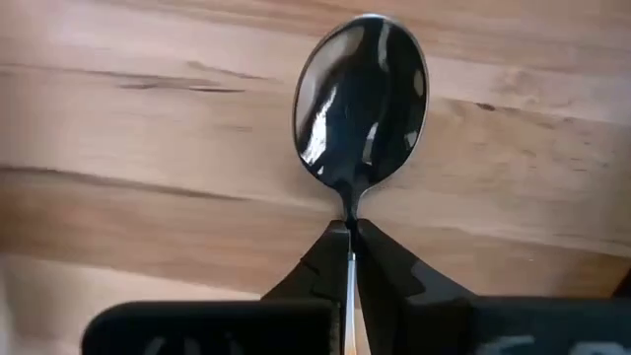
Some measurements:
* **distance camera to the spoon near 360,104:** 8.9 cm
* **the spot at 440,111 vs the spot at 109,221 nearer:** The spot at 440,111
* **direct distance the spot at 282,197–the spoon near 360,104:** 4.2 cm
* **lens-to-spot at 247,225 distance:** 11.7 cm
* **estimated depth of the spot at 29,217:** 12.5 cm
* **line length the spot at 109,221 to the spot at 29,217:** 3.5 cm
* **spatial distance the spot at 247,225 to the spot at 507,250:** 9.2 cm
